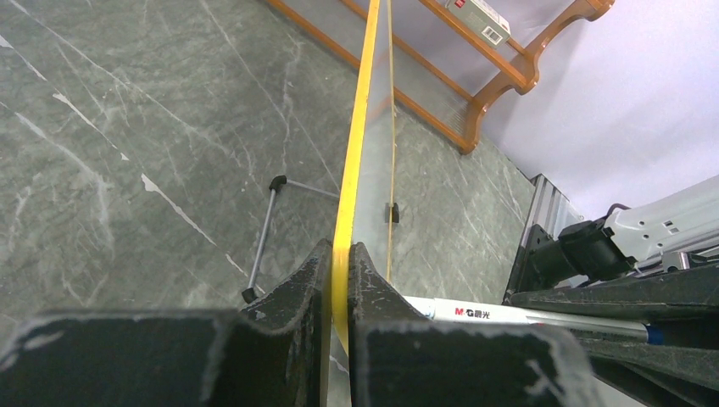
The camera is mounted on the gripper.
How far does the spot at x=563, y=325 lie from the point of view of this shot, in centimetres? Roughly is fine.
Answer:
15 cm
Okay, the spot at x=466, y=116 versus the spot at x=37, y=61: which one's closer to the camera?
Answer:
The spot at x=37, y=61
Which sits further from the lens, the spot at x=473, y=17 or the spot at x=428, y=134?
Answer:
The spot at x=428, y=134
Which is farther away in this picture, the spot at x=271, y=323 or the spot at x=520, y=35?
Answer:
The spot at x=520, y=35
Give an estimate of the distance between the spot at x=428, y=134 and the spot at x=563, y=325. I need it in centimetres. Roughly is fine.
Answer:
54 cm
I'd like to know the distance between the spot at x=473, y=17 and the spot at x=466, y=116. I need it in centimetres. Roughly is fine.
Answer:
21 cm
